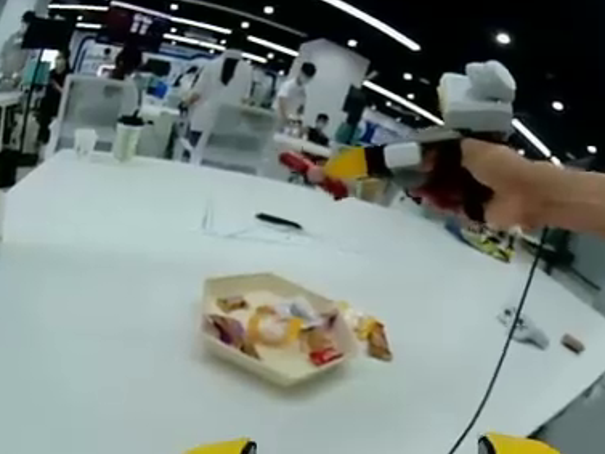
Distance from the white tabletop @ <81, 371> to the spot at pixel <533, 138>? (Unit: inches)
234.5 in.
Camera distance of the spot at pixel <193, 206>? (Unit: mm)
793 mm.
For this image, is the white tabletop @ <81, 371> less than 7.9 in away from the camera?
No.
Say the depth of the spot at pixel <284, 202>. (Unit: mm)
1069 mm.
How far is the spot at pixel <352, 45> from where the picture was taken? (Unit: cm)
548.0 cm.
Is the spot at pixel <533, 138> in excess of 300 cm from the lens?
Yes.
